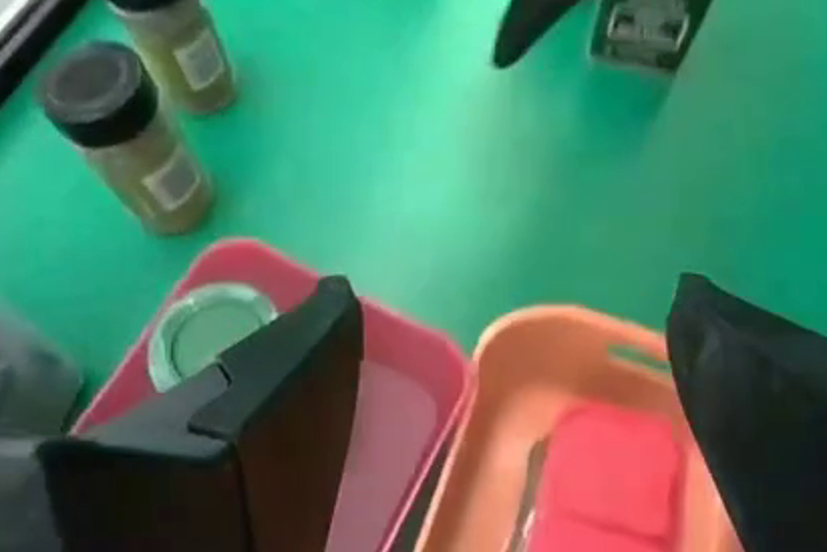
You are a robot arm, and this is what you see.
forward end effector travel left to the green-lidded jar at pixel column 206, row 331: 0.093m
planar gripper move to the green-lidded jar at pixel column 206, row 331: left by 0.093m, down by 0.061m
